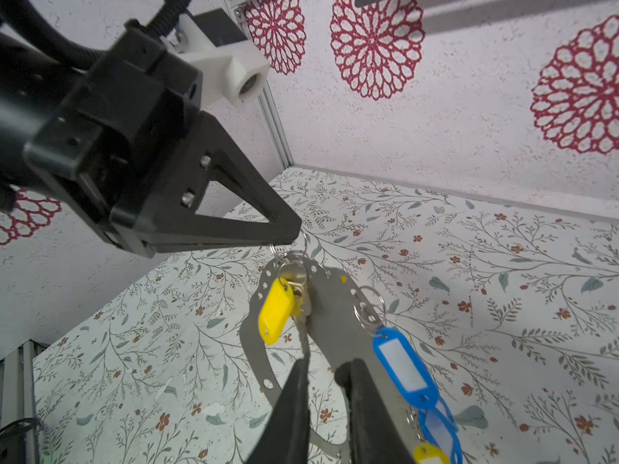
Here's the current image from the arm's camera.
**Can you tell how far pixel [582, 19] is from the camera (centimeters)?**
Looks like 29.7 cm.

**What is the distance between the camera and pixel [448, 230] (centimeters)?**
Maybe 44.3 cm.

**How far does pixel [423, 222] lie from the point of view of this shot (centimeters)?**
It's roughly 47.7 cm from the lens.

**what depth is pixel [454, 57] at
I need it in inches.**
About 16.3 in.

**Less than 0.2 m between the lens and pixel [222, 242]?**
Yes

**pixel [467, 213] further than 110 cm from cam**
No

